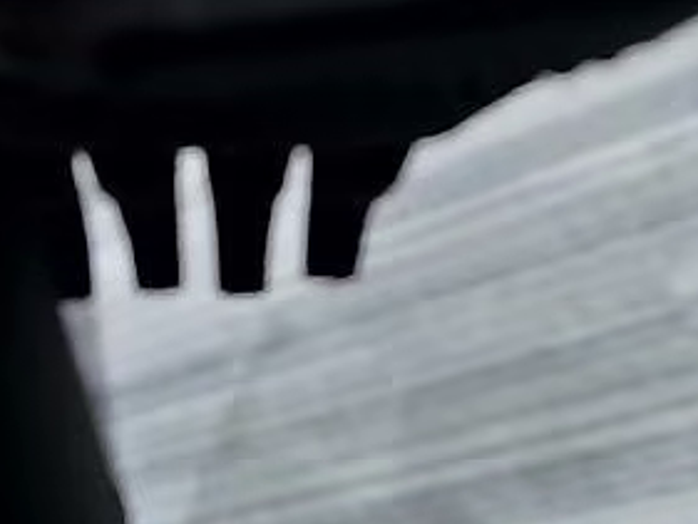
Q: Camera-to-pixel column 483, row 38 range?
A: 0.062 metres
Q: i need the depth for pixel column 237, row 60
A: 0.060 metres
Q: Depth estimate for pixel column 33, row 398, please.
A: 0.072 metres
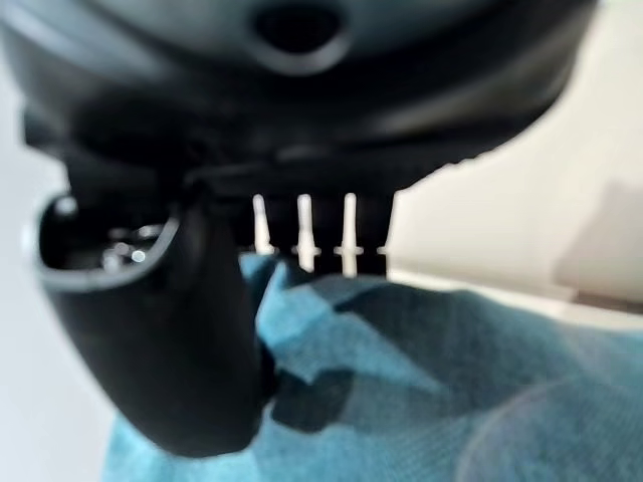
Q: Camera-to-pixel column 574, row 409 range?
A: 0.089 metres
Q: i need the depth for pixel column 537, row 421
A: 0.090 metres
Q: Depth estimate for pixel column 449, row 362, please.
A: 0.100 metres
